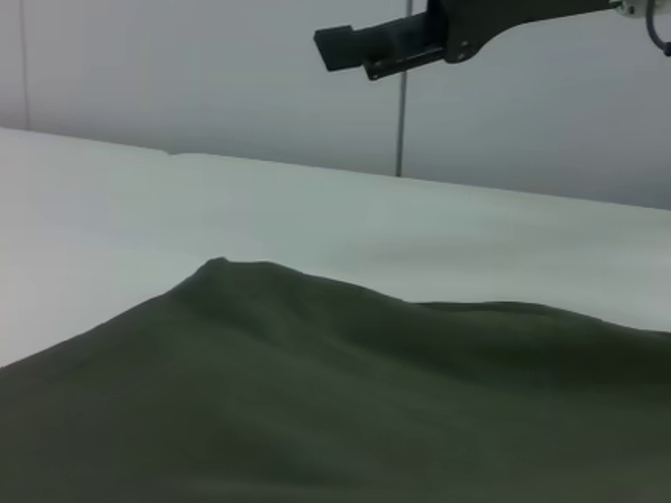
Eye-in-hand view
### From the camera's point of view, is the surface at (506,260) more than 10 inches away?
Yes

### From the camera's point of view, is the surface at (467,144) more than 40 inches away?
No

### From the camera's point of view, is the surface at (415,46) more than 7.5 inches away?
Yes

